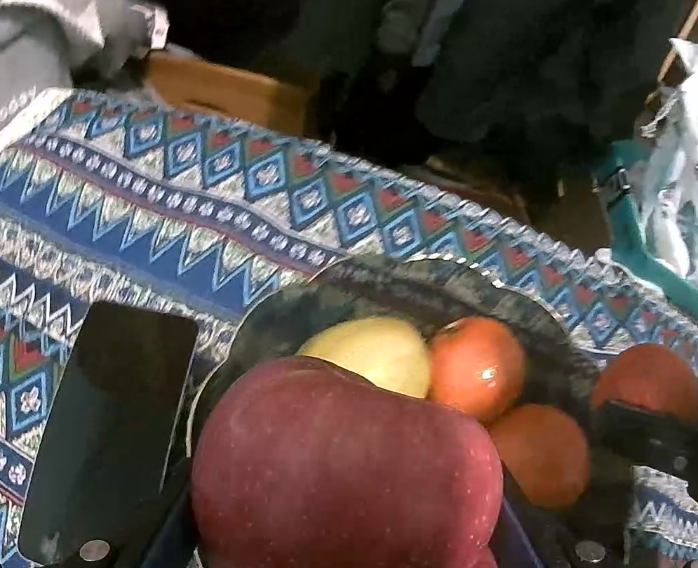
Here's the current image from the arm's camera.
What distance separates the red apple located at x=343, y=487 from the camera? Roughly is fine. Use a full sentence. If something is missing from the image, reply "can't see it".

Along the camera's viewing axis, the red apple located at x=343, y=487 is 67 millimetres out.

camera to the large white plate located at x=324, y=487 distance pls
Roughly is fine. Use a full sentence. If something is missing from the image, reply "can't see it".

can't see it

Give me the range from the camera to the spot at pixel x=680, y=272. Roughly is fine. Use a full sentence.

The distance from the camera to the spot at pixel x=680, y=272 is 480 millimetres.

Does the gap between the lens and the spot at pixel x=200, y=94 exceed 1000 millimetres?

no

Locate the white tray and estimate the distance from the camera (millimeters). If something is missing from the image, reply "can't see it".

can't see it

